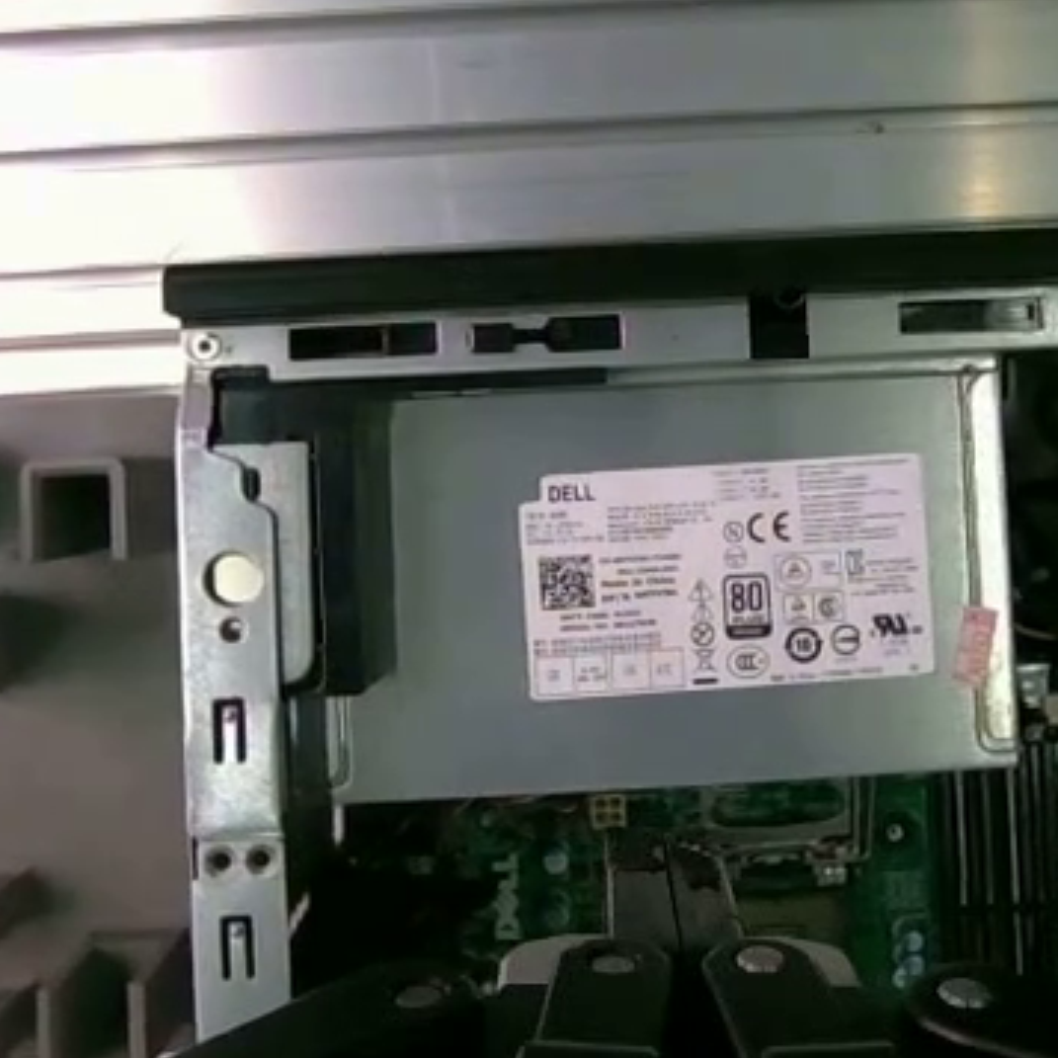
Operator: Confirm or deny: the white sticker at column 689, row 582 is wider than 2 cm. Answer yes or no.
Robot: yes
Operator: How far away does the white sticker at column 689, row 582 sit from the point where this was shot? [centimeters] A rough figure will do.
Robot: 22 cm
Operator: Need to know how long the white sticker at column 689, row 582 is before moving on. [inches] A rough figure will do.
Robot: 3 in
